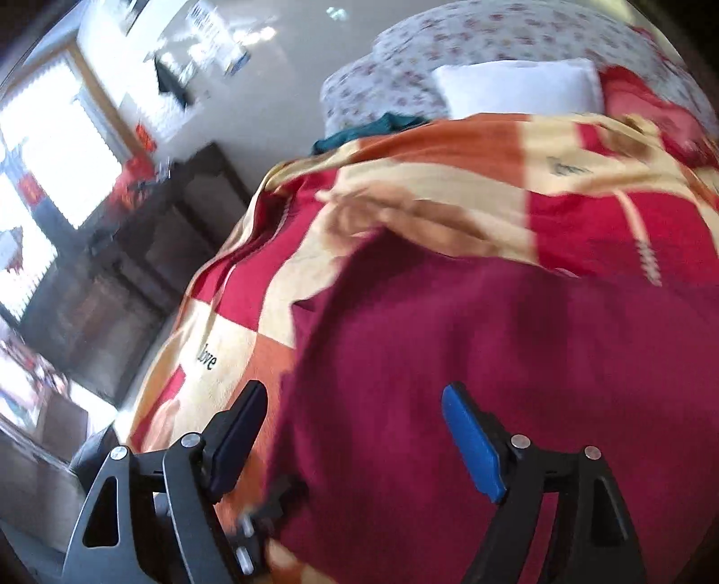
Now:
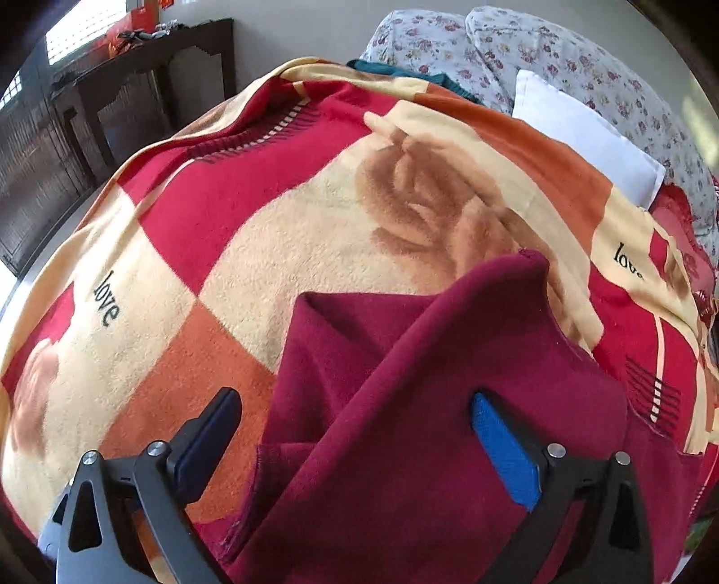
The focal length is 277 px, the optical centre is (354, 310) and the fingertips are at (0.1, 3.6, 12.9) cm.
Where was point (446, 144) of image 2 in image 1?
[369, 184]
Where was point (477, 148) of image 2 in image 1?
[394, 172]
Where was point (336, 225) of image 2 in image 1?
[312, 266]
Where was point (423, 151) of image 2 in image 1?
[352, 199]
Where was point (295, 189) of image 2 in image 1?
[290, 258]
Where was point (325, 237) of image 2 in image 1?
[307, 274]
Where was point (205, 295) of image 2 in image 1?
[261, 329]
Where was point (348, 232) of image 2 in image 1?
[318, 266]
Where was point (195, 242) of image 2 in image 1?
[247, 307]
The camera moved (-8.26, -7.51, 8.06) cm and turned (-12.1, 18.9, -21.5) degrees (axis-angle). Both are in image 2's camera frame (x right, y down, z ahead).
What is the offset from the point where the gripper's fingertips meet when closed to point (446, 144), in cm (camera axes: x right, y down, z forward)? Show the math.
Same point in image 1: (369, 184)
Lens distortion: too large to triangulate
Depth ≈ 18.0 cm
Right of the camera ≈ 7.2 cm
Down from the camera ≈ -12.9 cm
From the fingertips = (right, down, depth) - fingertips = (7.2, -12.9, 18.0) - (0.1, 3.6, 12.9) = (7.1, -16.5, 5.1) cm
Is that point where the fingertips would close? no
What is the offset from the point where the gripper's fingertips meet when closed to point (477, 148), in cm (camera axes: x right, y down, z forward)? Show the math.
Same point in image 1: (394, 172)
Lens distortion: too large to triangulate
Depth ≈ 19.1 cm
Right of the camera ≈ 10.5 cm
Down from the camera ≈ -13.8 cm
From the fingertips = (right, down, depth) - fingertips = (10.5, -13.8, 19.1) - (0.1, 3.6, 12.9) = (10.4, -17.4, 6.2) cm
Is that point where the fingertips would close? no
